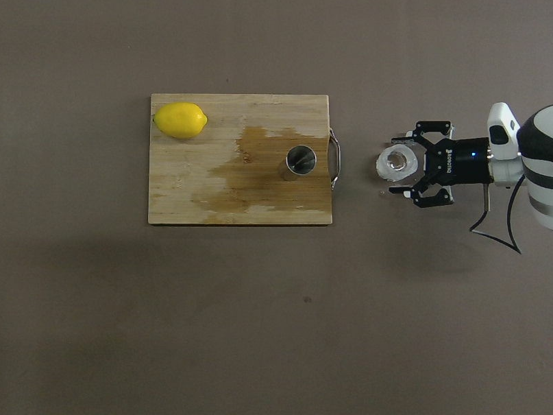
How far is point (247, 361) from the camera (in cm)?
83.2
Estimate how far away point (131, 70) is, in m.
0.899
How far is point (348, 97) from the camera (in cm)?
89.8
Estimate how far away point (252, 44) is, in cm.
92.0
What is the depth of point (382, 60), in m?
0.918
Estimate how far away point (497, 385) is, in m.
0.832
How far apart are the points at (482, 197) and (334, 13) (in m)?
0.450
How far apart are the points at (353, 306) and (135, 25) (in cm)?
67.5
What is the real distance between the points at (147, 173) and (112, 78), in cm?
19.6
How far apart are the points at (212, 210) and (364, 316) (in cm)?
33.5
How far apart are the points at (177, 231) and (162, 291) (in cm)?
11.0
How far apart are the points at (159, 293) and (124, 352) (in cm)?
11.8
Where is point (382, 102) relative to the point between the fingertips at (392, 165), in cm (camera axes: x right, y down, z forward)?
-0.9, -12.1, 3.0
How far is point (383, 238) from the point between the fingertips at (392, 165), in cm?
13.5
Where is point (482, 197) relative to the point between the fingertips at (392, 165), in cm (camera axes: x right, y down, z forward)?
17.4, 5.9, 1.4
